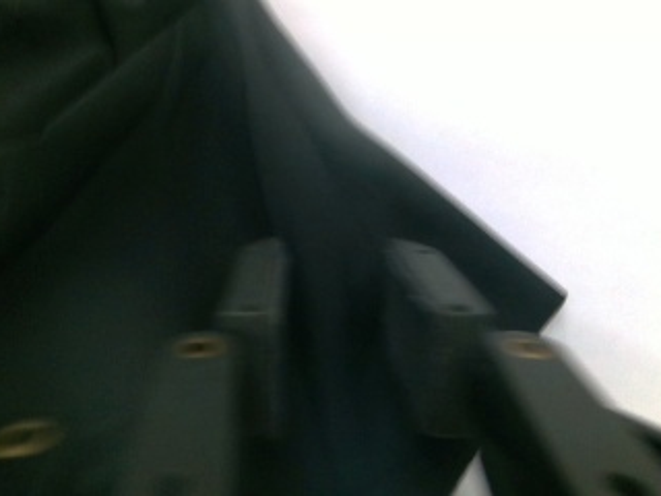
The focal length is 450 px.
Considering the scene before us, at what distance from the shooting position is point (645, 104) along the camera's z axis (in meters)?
0.168

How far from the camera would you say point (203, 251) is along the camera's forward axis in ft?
0.497

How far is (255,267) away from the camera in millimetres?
91

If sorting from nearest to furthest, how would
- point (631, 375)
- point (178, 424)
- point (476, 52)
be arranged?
point (178, 424) → point (631, 375) → point (476, 52)

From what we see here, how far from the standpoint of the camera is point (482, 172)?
14.9 centimetres

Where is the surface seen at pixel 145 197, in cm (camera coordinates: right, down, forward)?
(-6.8, -1.9, 15.9)

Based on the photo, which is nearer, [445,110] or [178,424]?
[178,424]

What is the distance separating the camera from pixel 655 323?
137 millimetres

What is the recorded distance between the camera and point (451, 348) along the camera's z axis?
0.254ft

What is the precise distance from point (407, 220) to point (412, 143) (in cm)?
2.6

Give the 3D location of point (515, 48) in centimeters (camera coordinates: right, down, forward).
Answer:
(6.8, -7.4, 17.1)

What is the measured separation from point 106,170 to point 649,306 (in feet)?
0.606

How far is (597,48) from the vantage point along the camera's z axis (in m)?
0.176

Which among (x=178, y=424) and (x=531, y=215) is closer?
(x=178, y=424)

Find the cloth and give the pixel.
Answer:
[13, 207]

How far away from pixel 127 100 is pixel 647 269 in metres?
0.187

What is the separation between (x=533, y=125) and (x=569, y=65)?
3.3cm

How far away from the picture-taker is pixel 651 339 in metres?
0.135
